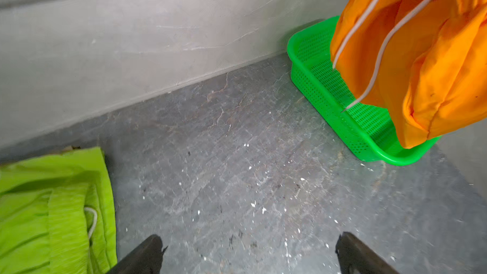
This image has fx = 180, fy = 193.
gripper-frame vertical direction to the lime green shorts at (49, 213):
down
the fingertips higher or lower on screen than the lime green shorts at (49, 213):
lower
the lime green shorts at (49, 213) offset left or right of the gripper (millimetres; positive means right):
-310
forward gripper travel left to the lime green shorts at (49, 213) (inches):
5.8
